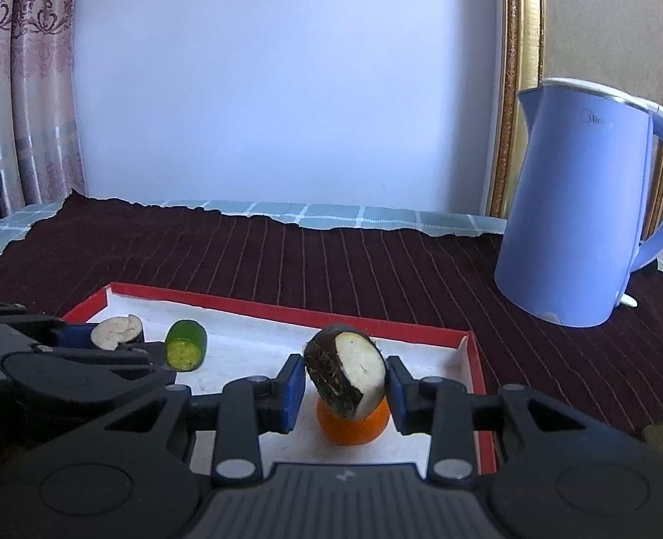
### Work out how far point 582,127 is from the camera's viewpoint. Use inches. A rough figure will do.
Its depth is about 10 inches.

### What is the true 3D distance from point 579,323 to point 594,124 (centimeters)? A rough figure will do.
About 19 centimeters.

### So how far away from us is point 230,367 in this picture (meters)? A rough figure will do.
0.26 meters from the camera.

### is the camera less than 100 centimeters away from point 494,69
yes

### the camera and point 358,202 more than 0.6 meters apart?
yes

